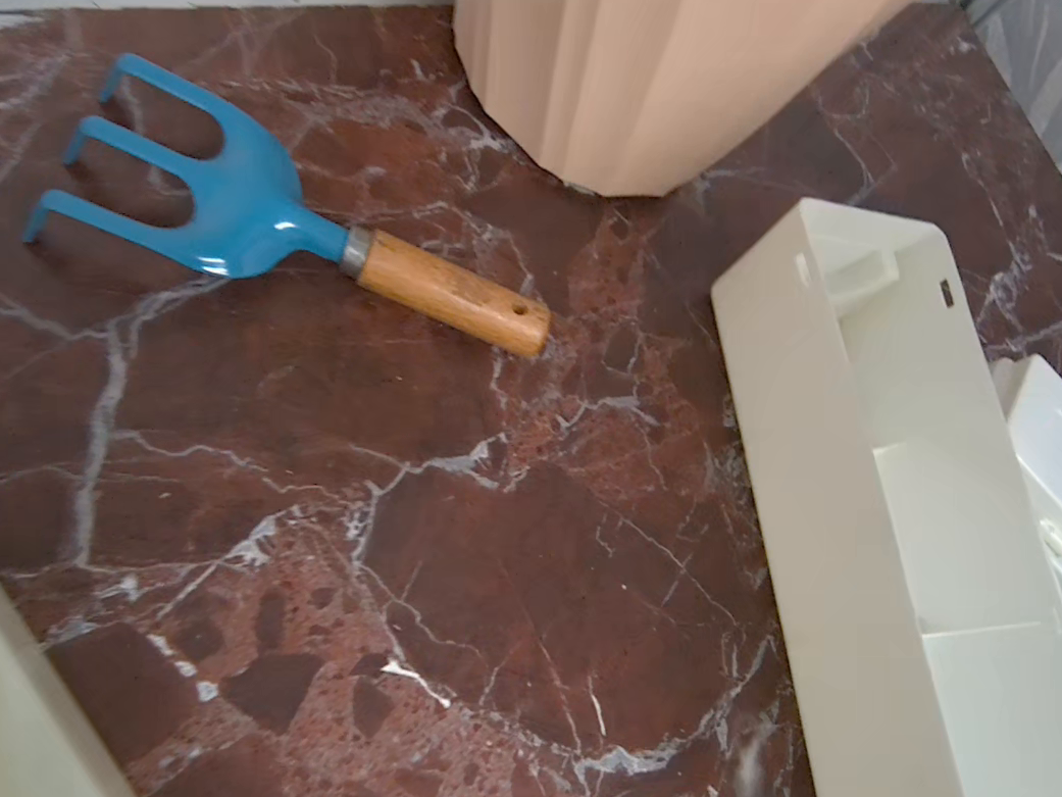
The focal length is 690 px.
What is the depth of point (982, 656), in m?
0.299
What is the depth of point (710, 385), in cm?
33.5
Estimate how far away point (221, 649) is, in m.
0.226
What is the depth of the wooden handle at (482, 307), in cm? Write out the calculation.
Real size ≈ 7.8 cm
Opposite edges: (366, 256), (546, 335)
Size in the image = √((546 - 366)² + (335 - 256)²) = 197 px
Depth = focal length × real size / size in the image = 690 × 7.8 / 197 = 27.3 cm
